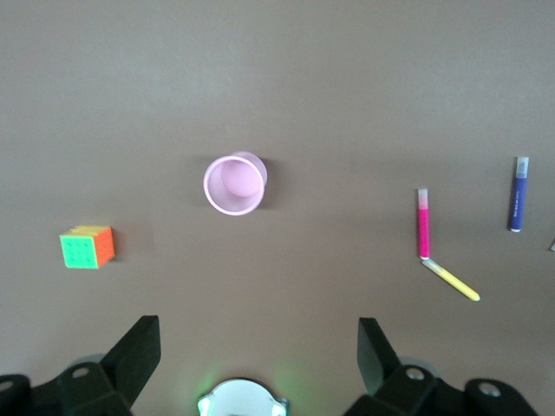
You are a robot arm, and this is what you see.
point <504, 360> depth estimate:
66.8 centimeters
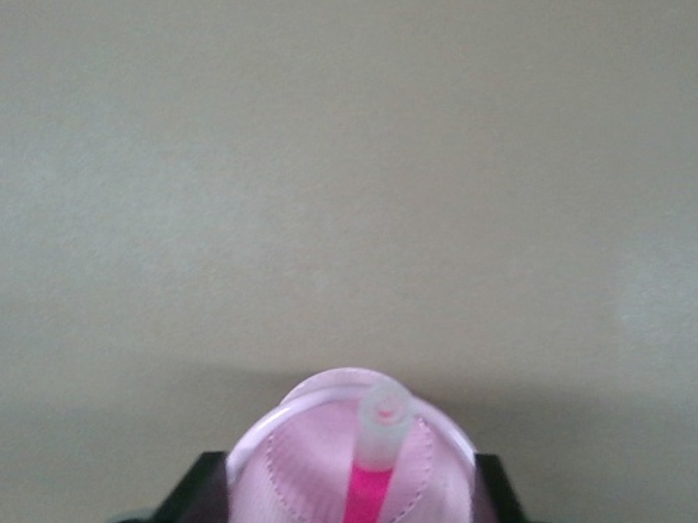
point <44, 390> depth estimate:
26.3 centimeters
